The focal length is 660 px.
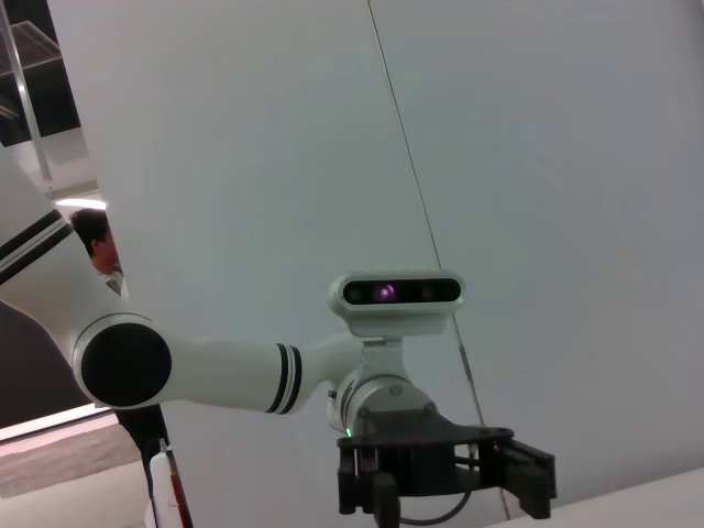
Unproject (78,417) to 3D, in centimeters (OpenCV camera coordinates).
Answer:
(-166.9, 90.2, 399.5)

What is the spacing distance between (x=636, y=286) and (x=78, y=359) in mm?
653

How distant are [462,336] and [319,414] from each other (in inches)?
8.21

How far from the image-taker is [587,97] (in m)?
0.83

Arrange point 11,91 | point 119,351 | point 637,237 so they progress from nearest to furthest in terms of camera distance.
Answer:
point 119,351, point 637,237, point 11,91

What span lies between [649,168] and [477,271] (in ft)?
0.80

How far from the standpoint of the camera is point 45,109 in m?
4.37

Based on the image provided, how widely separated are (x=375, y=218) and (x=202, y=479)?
401 mm

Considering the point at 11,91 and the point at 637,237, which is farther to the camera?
the point at 11,91

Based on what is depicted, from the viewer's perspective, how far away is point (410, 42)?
2.747 ft

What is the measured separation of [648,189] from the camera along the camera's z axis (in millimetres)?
830

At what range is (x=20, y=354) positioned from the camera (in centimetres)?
403.3

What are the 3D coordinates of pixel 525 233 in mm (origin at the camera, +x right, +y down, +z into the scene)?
(209, -40, 840)

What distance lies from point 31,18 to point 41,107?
2.124ft

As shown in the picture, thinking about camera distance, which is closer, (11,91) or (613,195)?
(613,195)

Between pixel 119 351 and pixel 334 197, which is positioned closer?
pixel 119 351

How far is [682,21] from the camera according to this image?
0.82m

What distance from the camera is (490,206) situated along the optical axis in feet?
2.76

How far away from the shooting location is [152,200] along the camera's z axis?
861mm

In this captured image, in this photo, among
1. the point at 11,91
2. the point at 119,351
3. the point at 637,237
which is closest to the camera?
the point at 119,351

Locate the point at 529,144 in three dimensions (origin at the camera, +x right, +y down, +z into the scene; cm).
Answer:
(21.3, -15.2, 83.7)

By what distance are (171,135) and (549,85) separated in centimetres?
48.1

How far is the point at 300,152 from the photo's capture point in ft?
2.79
